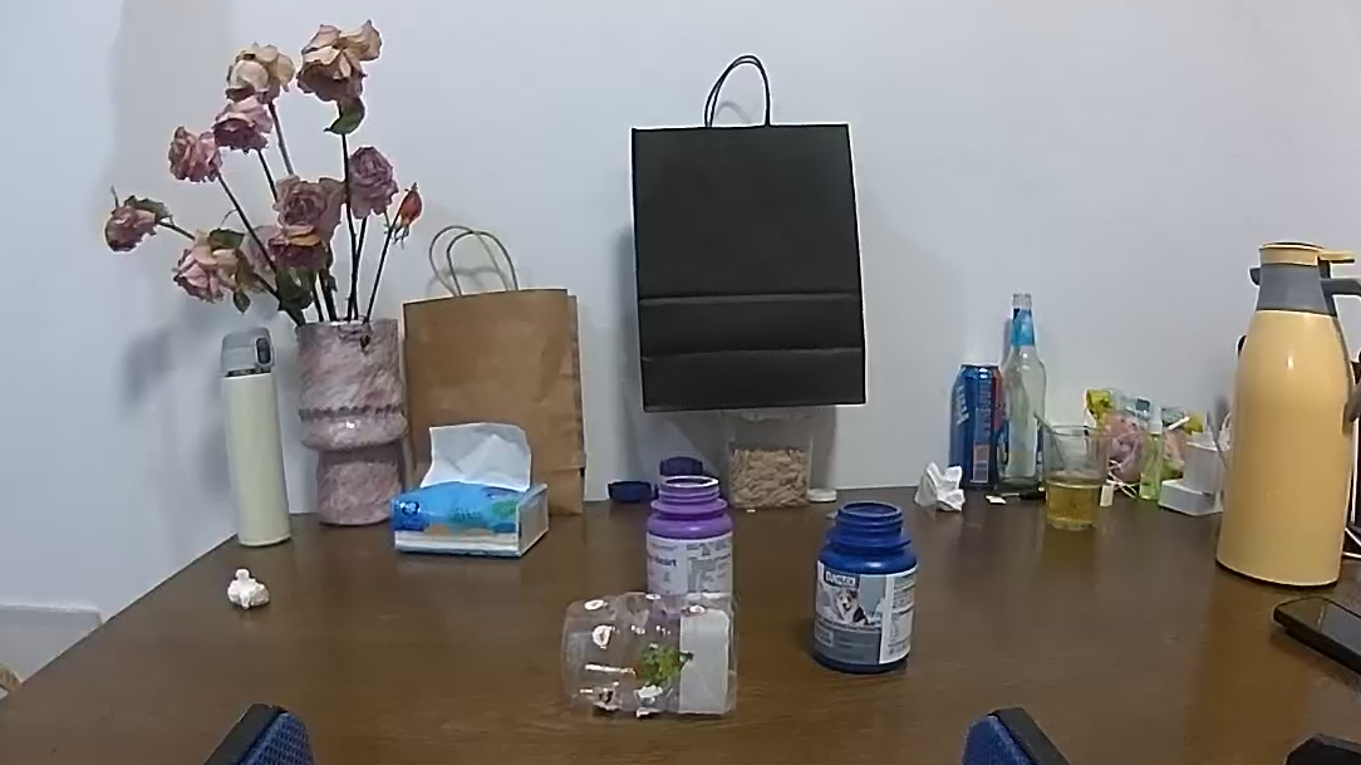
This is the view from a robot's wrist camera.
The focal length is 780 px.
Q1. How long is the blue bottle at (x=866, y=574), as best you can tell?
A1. The estimate for the length of the blue bottle at (x=866, y=574) is 0.103 m.

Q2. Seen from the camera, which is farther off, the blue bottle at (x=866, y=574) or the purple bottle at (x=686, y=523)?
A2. Comparing the purple bottle at (x=686, y=523) and the blue bottle at (x=866, y=574), the more distant object is the purple bottle.

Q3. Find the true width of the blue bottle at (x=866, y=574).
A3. Width-wise, the blue bottle at (x=866, y=574) comes in at 0.060 m.

